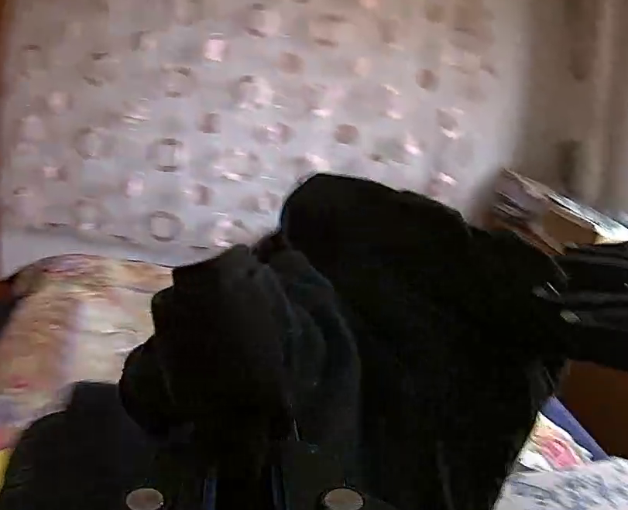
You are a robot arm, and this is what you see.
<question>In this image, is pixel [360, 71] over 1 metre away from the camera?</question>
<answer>yes</answer>
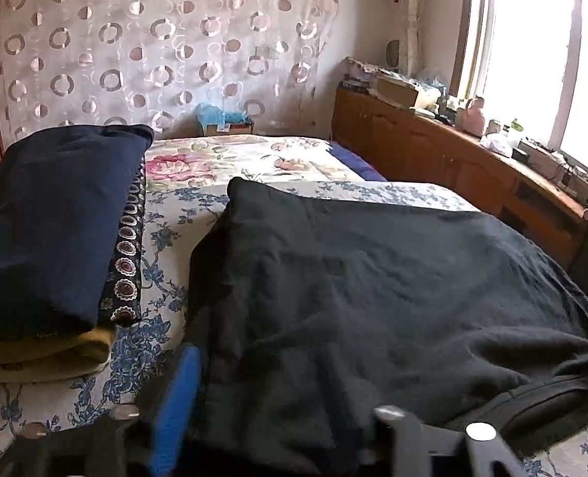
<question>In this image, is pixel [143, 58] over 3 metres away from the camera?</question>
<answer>no</answer>
